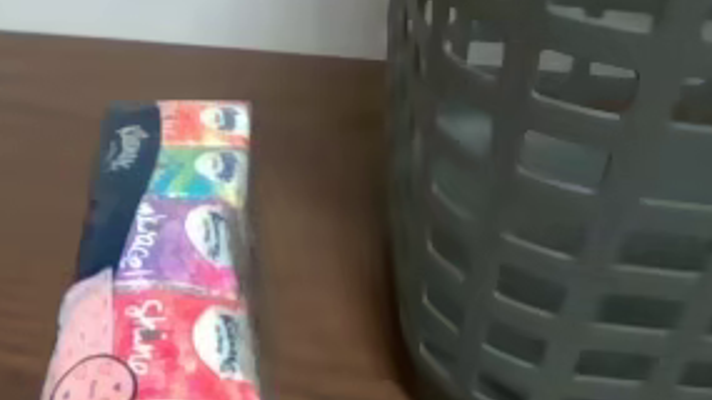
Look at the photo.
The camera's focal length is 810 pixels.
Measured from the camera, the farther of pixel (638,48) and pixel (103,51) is pixel (103,51).
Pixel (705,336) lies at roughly 0.250m from the camera.
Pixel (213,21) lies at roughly 0.606m from the camera.
